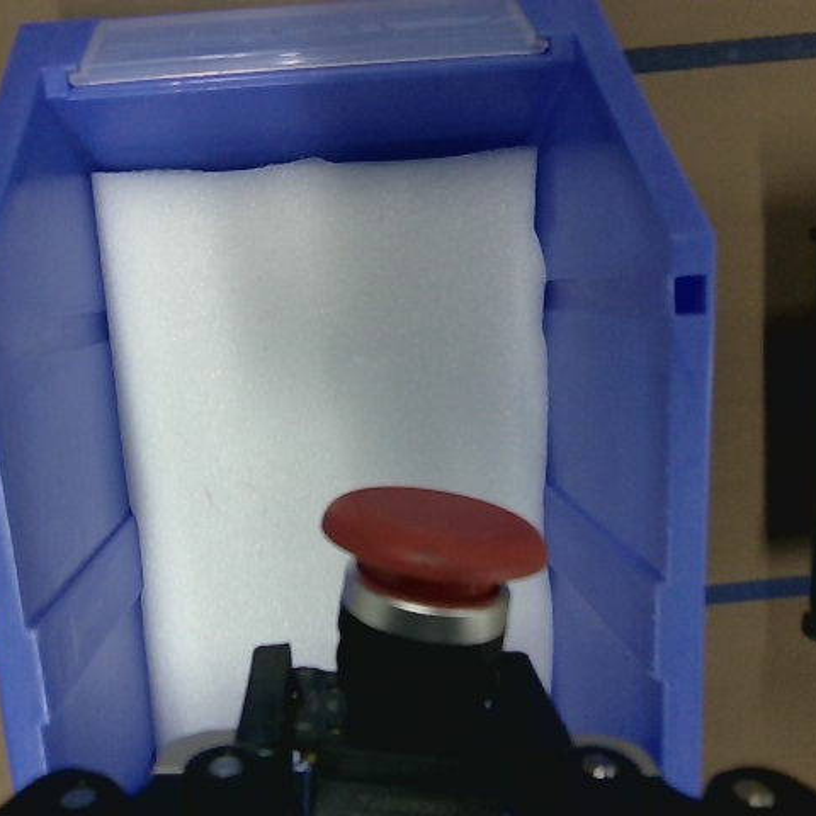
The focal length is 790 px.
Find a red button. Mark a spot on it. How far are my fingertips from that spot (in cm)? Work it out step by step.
Where the fingertips would meet: pixel (402, 693), depth ≈ 16.0 cm
Red button: pixel (436, 548), depth ≈ 12.6 cm
Forward = object depth − fingertip depth = 12.6 − 16.0 = -3.4 cm
Right of the fingertips ≈ 0.3 cm
Down from the fingertips ≈ -3.6 cm
Straight-line distance = √(forward² + right² + down²) = √((-3.4)² + 0.3² + (-3.6)²) = 5.0 cm
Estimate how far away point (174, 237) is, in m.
0.30
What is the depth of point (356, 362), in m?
0.31
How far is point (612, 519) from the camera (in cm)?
25.4
